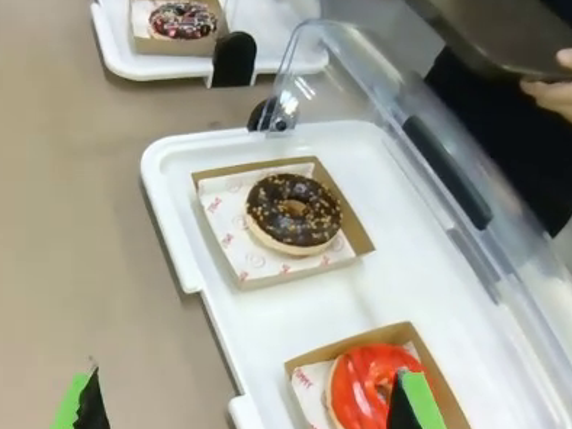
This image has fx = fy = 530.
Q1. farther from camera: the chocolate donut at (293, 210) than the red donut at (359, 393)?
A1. Yes

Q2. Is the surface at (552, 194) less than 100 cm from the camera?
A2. Yes

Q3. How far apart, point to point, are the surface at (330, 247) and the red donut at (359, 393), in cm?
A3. 16.2

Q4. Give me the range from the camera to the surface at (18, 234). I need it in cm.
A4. 44.2

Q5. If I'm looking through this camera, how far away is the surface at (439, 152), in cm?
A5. 33.8

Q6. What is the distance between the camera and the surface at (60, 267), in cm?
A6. 43.3

